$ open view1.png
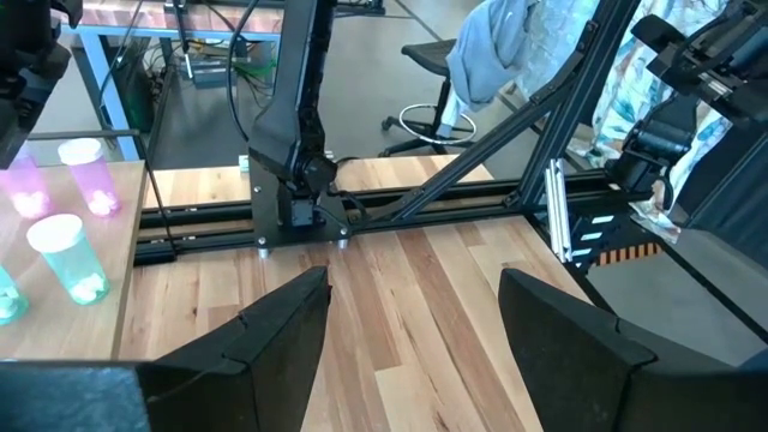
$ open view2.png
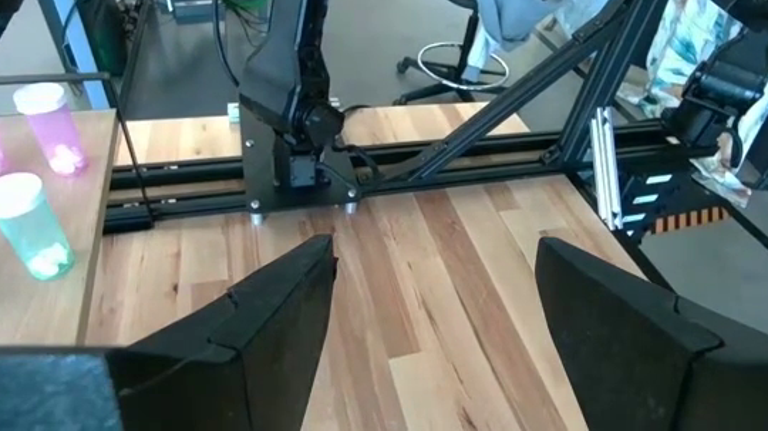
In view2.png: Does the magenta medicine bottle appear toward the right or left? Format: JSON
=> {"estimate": "left"}
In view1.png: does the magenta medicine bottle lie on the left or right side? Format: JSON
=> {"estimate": "left"}
